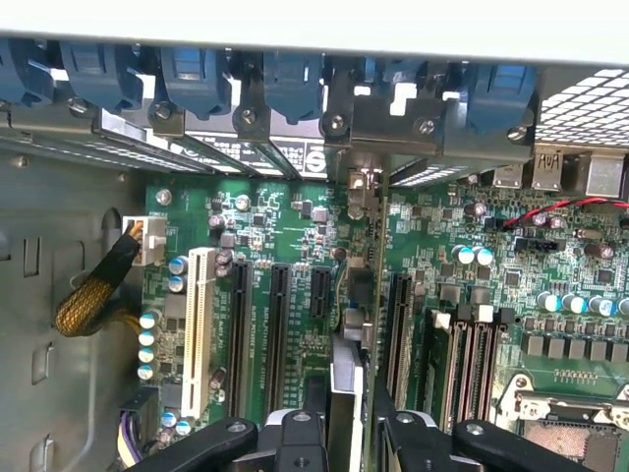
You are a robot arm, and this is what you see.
Operator: In the actual world, the motherboard at (442, 285) is how far from the surface at (521, 148)?
Robot: 12.1 centimeters
Operator: What's the distance to the motherboard at (442, 285) from the camera position?
Robot: 19.8 centimeters
Operator: How much is the distance from the surface at (52, 111) to the surface at (236, 90)?
Robot: 4.4 centimeters
Operator: Which would the camera see as farther away: the surface at (52, 111) or the surface at (438, 375)?
Robot: the surface at (438, 375)
Operator: Estimate depth: the surface at (22, 55).
Robot: 7.9 centimeters
Operator: ok so the surface at (521, 148) and the surface at (266, 379), which one is further away from the camera in this shot
Robot: the surface at (266, 379)
